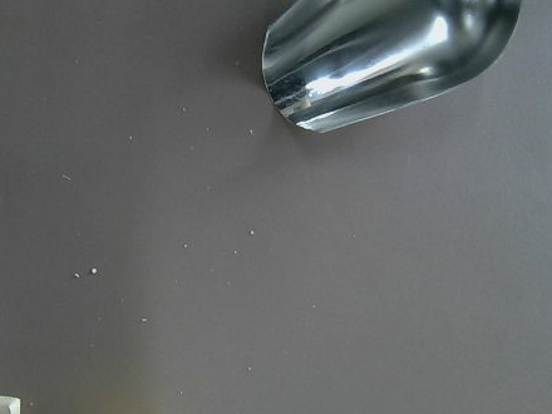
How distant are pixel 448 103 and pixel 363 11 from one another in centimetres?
8.3

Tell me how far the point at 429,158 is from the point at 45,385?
0.28 m

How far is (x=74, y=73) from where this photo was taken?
14.06 inches

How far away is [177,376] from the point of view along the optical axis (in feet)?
1.20

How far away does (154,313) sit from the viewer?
14.32 inches

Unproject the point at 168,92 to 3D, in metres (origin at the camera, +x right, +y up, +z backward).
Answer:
(-0.067, 0.072, -0.363)

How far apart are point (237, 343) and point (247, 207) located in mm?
88

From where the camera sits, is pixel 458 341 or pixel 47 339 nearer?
pixel 47 339

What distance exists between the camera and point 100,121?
35.9cm

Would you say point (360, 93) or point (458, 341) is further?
point (458, 341)

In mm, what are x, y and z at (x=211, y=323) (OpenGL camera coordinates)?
(-41, -75, -367)

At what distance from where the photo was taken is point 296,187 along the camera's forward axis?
37.1 cm

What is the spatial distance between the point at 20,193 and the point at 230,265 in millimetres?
139

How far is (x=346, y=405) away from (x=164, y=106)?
225 millimetres

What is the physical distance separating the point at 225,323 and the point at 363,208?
0.376 feet

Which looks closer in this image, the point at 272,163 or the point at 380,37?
the point at 380,37

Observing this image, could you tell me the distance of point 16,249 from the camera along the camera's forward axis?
1.165ft

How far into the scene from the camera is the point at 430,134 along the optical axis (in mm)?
379

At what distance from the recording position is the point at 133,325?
14.27 inches

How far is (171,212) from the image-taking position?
0.36 m

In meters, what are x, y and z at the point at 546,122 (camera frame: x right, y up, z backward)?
(0.172, 0.054, -0.386)
